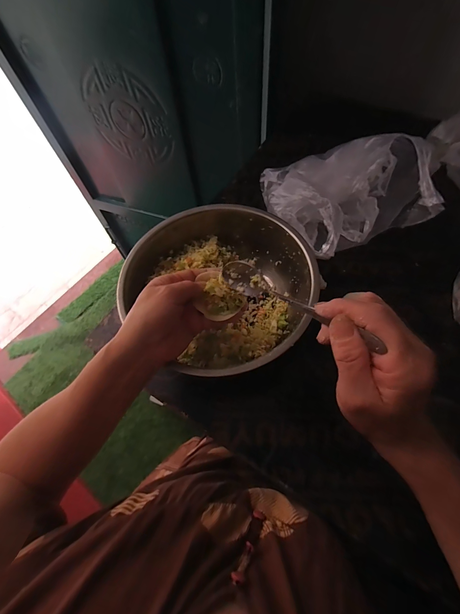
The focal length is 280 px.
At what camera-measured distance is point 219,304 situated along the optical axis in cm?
32.3

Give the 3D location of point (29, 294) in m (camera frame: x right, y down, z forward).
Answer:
(-1.159, -0.072, 1.611)

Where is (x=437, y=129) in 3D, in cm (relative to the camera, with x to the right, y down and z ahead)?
(38.7, -33.1, 52.0)

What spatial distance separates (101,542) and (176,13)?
2.455 ft

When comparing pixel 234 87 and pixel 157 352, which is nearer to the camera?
pixel 157 352

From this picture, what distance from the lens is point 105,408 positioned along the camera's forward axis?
27.9cm

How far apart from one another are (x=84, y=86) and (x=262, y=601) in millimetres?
959

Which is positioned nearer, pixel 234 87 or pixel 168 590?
pixel 168 590

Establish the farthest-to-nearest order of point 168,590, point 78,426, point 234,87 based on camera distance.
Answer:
point 234,87 > point 78,426 > point 168,590

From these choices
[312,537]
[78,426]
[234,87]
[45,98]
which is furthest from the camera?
[45,98]

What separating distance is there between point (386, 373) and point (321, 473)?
0.200 m

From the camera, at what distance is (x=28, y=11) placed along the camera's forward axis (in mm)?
606

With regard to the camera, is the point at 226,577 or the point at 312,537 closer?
the point at 226,577

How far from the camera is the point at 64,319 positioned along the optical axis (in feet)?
4.408

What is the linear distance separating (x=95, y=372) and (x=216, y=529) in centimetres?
17.2

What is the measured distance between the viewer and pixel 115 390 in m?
0.275

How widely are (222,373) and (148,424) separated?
0.919m

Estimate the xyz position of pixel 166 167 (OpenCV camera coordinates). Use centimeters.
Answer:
(-18.6, -40.5, 80.9)

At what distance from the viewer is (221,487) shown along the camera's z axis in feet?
0.896

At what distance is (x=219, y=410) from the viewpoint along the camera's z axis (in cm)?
35.6

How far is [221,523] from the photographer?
23.4 centimetres

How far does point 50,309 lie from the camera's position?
1411 millimetres
